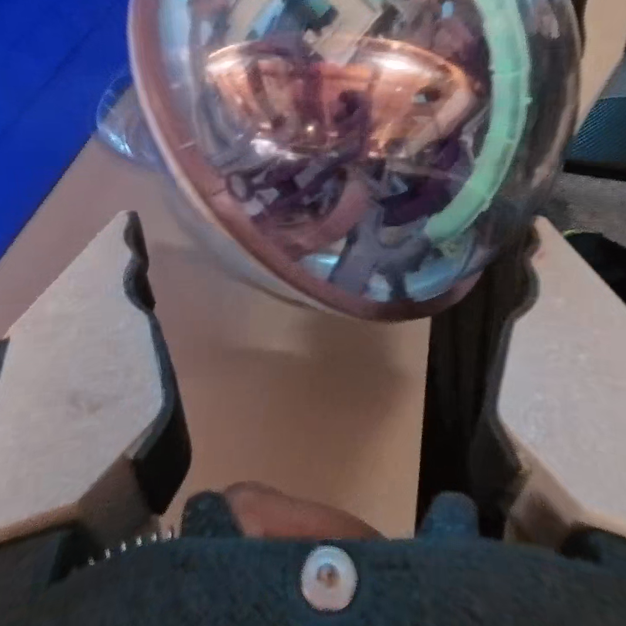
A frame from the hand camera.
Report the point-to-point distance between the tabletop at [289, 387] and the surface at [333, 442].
About 3.0 cm

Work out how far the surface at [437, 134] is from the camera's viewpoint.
About 10.7 cm

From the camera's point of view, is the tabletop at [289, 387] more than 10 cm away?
Yes

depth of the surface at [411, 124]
About 10.6 cm

